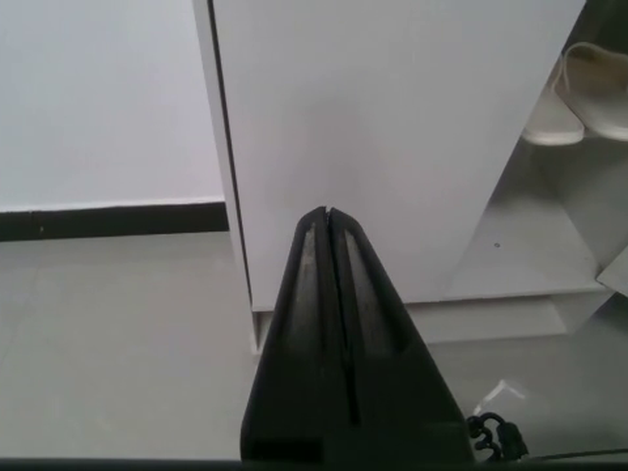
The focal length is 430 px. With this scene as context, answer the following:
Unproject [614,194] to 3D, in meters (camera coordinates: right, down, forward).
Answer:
(0.458, -0.063, 0.677)

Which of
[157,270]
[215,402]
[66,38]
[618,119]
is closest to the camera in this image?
[618,119]

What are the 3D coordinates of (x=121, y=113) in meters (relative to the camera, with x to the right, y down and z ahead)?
(-0.325, -0.205, 0.703)

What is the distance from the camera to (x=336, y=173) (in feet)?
1.429

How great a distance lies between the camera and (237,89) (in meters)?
0.355

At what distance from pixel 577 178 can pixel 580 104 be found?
0.254 m

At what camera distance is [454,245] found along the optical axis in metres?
0.542

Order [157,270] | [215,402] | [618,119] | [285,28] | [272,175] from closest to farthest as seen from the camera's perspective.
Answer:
[285,28]
[272,175]
[618,119]
[215,402]
[157,270]

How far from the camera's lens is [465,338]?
781mm

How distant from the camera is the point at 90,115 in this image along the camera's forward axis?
700mm

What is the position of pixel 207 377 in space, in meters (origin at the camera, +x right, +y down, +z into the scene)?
(-0.187, 0.246, 0.732)

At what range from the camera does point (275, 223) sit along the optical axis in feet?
1.582

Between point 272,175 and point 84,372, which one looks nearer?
point 272,175

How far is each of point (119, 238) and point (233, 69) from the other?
0.686 meters

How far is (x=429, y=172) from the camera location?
17.61 inches

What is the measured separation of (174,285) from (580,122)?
71.4 cm

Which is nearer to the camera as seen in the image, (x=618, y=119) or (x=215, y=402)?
(x=618, y=119)

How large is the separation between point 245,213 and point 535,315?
621 millimetres

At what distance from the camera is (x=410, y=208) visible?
48.5 cm

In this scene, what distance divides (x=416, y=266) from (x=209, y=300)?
0.434 m

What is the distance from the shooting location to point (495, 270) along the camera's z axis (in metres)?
0.701

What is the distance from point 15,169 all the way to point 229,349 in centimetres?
51.9

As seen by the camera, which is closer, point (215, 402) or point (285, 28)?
point (285, 28)
